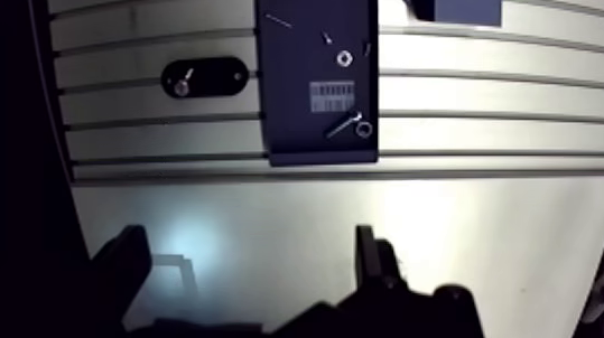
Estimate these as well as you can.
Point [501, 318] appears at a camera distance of 60 centimetres.
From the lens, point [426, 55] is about 47 centimetres away.
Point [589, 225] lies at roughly 54 centimetres from the camera.
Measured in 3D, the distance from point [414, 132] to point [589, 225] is 32 centimetres.
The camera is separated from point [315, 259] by 56 centimetres.
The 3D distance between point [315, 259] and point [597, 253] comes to 45 centimetres.
